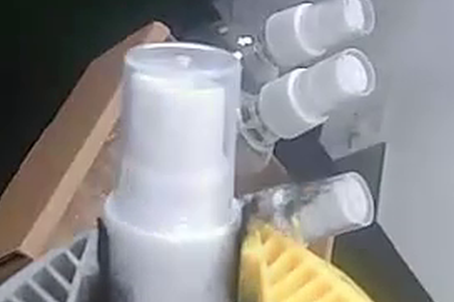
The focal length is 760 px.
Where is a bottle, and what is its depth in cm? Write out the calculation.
Pixel: (297, 100)
Edge pixels: (279, 79), (312, 127)
Size in the image = sqrt((312 - 279)^2 + (127 - 79)^2) = 58 px
True size ≈ 2.2 cm
Distance = focal length * true size / size in the image = 760 * 2.2 / 58 = 28.8 cm
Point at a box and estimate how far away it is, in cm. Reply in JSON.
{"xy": [54, 199], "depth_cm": 26.8}
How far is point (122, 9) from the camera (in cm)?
44.4
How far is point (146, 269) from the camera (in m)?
0.119
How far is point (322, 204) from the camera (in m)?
0.241
